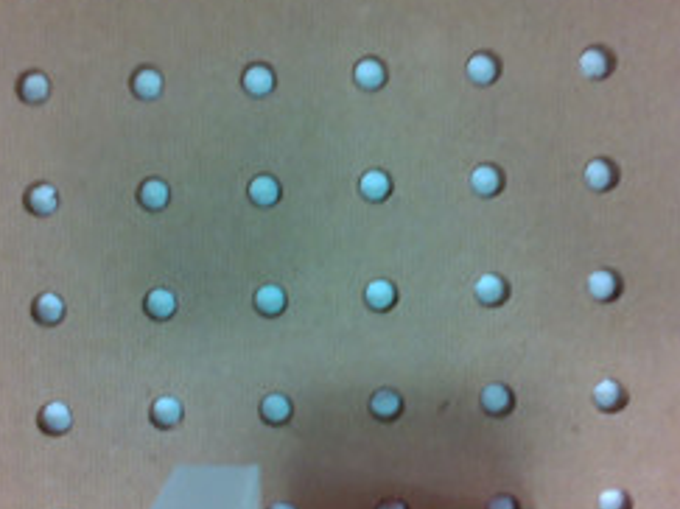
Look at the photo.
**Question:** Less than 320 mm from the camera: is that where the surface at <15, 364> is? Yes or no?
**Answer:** Yes

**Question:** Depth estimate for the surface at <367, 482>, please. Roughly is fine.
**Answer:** 196 mm

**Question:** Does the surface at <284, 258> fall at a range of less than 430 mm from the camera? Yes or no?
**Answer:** Yes

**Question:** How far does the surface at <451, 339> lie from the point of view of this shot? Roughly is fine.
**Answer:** 196 mm

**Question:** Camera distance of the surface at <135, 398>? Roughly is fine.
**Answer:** 194 mm

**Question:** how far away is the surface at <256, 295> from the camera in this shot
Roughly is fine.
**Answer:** 196 mm

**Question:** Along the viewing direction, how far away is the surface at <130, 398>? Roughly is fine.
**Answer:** 194 mm

